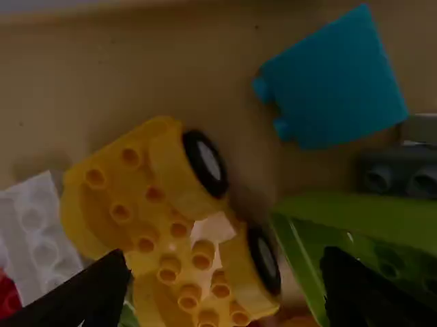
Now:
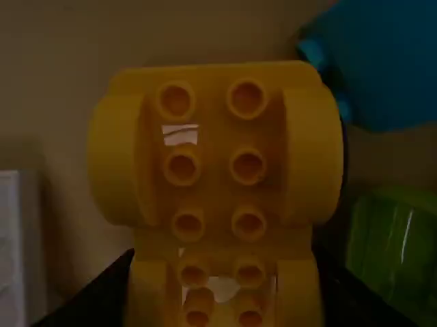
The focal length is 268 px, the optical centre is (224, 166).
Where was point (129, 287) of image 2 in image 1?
on the gripper
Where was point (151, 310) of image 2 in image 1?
on the gripper
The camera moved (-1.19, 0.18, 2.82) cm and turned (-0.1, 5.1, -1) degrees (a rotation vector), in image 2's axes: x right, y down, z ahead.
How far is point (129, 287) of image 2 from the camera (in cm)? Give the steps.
Same point in image 1: it moves with the camera, so can't triangulate
Depth: about 6.6 cm
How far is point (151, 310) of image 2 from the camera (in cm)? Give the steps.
Same point in image 1: it moves with the camera, so can't triangulate
Depth: about 6.7 cm
